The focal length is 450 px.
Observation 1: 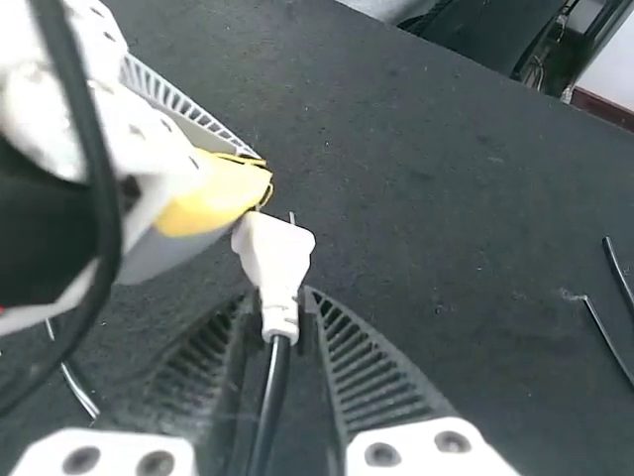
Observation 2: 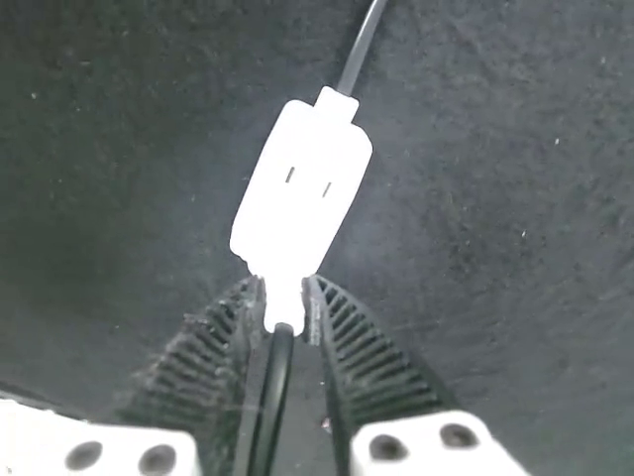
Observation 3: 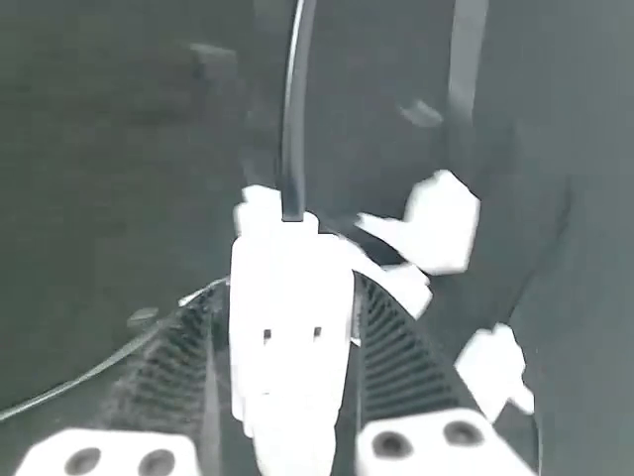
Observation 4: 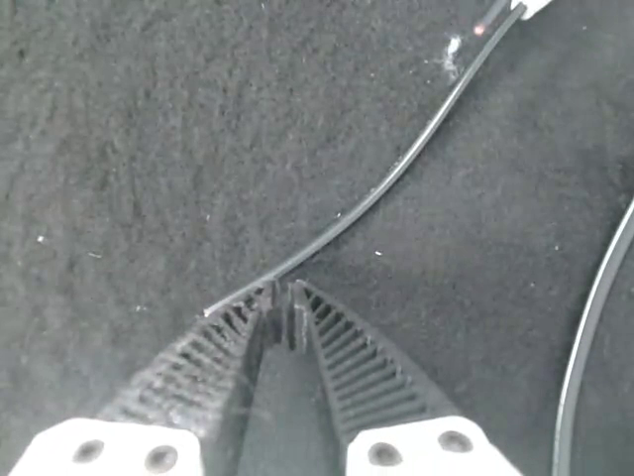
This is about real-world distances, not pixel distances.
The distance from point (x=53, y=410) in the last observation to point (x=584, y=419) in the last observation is 0.159 meters.
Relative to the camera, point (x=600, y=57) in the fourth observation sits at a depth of 0.142 meters.
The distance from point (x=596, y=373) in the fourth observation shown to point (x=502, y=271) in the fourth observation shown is 0.040 meters.
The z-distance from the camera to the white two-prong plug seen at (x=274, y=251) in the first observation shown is 0.128 meters.
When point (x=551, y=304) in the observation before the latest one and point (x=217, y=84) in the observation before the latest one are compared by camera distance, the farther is point (x=551, y=304) in the observation before the latest one.
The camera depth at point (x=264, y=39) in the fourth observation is 0.143 meters.
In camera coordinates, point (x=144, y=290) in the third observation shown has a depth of 0.234 meters.
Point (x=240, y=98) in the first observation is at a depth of 0.325 meters.
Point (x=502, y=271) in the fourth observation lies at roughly 0.138 meters from the camera.
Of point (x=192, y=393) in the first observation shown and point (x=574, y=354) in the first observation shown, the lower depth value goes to point (x=192, y=393) in the first observation shown.
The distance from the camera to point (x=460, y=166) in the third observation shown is 0.294 meters.
